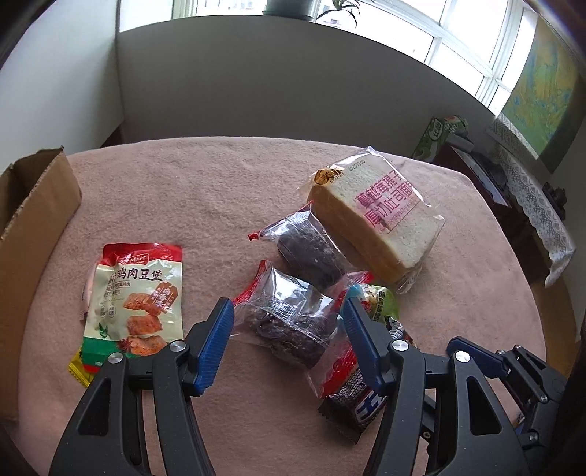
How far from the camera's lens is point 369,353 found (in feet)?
0.249

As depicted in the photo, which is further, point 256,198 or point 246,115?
point 246,115

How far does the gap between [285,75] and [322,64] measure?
0.381ft

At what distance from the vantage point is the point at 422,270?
0.183 m

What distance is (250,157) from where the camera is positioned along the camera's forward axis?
0.234 meters

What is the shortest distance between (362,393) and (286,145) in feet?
0.857

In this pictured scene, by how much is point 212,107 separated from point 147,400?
0.718 m

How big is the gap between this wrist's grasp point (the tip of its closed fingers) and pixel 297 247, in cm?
3.4

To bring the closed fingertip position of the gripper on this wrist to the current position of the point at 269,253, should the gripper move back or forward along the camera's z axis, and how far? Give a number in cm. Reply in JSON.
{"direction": "forward", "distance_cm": 3.8}

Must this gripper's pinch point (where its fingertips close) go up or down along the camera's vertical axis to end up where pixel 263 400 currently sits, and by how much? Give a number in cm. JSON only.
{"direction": "down", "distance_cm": 5.6}

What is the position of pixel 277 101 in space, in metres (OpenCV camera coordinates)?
(-0.033, -0.435, 0.594)

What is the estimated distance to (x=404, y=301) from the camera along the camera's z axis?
161 millimetres

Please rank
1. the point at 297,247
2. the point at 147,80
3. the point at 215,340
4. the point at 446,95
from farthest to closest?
the point at 446,95, the point at 147,80, the point at 297,247, the point at 215,340

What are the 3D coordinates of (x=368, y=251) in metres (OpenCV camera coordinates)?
(0.061, 0.006, 0.163)

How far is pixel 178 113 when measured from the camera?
1.842ft

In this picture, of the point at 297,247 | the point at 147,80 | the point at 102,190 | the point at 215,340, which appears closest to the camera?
the point at 215,340

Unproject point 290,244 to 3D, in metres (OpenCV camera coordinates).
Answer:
(0.001, 0.001, 0.140)

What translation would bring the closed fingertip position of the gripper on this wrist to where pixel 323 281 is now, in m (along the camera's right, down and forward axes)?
(0.022, -0.011, 0.009)

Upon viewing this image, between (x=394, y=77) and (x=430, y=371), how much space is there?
0.815 m

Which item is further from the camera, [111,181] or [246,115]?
[246,115]

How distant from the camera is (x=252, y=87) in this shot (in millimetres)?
544

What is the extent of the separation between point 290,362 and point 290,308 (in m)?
0.034

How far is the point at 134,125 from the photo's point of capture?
546 mm

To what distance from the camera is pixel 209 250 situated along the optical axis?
16.0 cm

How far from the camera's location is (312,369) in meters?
0.115

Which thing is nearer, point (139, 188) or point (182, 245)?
point (182, 245)

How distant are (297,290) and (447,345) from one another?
0.458 ft
